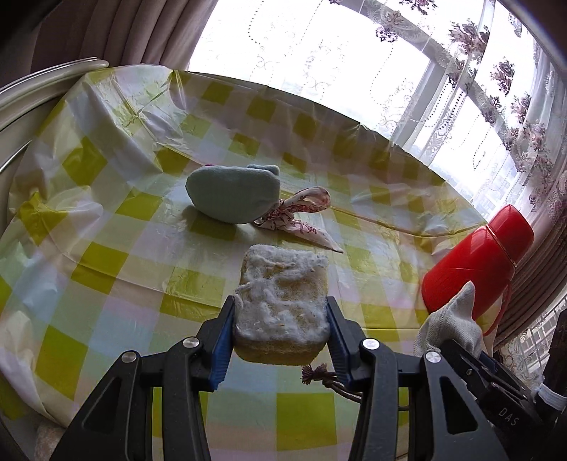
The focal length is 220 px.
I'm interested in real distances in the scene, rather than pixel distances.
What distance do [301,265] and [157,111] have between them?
0.389 metres

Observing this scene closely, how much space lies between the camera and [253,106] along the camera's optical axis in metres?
0.413

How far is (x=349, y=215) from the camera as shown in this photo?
0.420 metres

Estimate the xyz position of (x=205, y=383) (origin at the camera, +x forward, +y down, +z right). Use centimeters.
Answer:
(6.0, 4.7, -2.5)

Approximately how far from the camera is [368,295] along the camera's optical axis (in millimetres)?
276

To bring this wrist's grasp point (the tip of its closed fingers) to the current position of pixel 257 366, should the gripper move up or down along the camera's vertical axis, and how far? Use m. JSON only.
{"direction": "down", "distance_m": 0.071}

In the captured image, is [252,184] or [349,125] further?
[349,125]

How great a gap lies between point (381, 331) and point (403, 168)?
18.32 inches

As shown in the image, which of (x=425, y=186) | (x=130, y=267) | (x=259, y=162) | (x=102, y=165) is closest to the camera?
(x=130, y=267)

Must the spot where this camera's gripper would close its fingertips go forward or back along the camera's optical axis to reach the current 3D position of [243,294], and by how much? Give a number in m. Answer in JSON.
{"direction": "back", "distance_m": 0.027}

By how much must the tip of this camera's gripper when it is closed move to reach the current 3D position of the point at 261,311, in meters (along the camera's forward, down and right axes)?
(-0.034, -0.004, -0.008)

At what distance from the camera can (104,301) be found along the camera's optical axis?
0.497ft

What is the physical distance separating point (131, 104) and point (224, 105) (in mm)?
217

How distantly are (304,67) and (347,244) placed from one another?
19.54 inches

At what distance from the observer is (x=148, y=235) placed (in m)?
0.223

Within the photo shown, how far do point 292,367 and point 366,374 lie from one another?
0.439ft

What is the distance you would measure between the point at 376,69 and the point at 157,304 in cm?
71.8

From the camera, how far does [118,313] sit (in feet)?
0.495

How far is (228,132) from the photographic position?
40.4 cm

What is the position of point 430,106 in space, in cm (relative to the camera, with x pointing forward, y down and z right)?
(46.2, -43.7, 47.7)

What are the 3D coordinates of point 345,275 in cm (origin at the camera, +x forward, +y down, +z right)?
(29.0, 4.2, 9.1)

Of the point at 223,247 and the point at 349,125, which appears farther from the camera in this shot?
the point at 349,125

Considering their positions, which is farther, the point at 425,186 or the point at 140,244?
the point at 425,186

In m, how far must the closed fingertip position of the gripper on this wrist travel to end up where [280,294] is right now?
0.026

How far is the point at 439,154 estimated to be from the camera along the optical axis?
0.535 metres

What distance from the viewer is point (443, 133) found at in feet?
1.572

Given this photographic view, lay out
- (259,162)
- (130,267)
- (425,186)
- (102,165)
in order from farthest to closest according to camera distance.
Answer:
(425,186) > (259,162) > (102,165) > (130,267)
